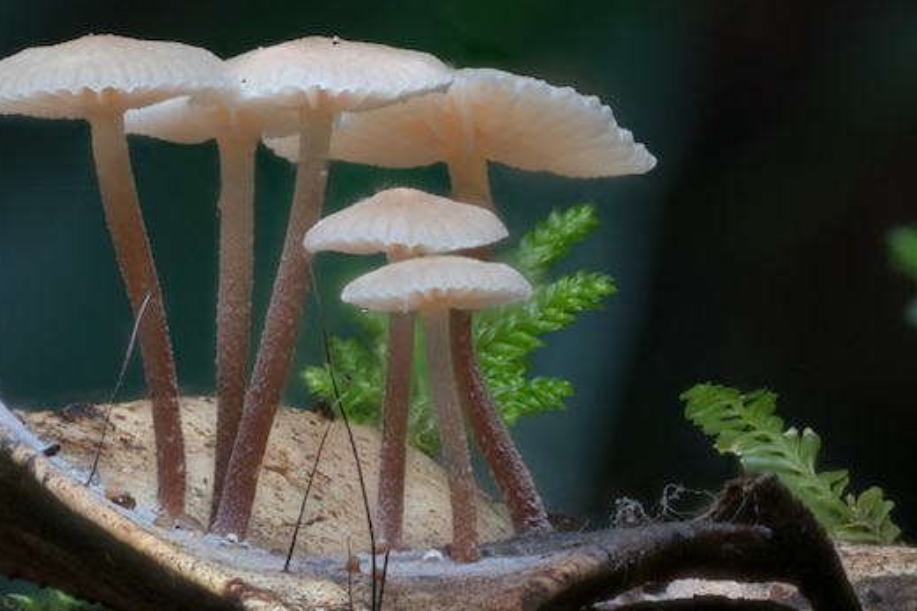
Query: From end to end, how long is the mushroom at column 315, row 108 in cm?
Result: 2.0cm end to end.
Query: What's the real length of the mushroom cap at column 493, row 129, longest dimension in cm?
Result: That's around 1.6cm.
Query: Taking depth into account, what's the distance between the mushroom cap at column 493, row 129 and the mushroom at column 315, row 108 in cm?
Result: Looks like 0.9cm.
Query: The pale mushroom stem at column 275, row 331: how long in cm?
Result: I'd say 1.8cm.
